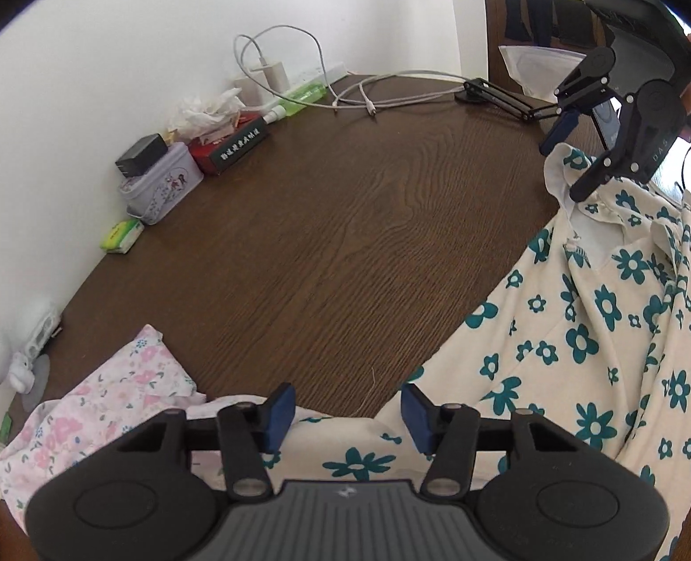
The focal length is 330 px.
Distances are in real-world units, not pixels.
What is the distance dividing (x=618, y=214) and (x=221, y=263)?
1.185 ft

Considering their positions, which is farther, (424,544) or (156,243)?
(156,243)

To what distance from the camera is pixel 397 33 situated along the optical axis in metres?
0.689

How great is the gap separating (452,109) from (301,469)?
0.431 metres

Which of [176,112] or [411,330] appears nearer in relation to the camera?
[411,330]

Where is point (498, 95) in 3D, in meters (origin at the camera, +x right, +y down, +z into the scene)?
(0.199, -0.251, 0.353)

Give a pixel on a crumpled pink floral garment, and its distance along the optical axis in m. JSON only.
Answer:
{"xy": [105, 405], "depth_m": 0.170}

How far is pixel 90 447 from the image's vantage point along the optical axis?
14.5 centimetres

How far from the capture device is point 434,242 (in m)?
0.243

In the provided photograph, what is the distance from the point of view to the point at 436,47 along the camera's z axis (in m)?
0.840

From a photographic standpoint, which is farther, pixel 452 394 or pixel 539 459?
pixel 452 394

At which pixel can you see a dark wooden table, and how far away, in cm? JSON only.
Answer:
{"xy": [326, 215], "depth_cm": 29.2}

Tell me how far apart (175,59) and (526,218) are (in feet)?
1.653

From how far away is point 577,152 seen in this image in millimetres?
212

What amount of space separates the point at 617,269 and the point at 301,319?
0.786ft

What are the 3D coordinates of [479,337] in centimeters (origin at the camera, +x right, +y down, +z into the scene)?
(7.6, 3.2, 17.5)

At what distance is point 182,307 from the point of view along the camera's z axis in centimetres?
26.9

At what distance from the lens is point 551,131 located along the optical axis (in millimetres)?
247

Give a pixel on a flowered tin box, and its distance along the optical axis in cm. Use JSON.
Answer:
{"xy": [163, 188], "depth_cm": 37.0}

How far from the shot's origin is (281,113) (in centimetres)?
45.8
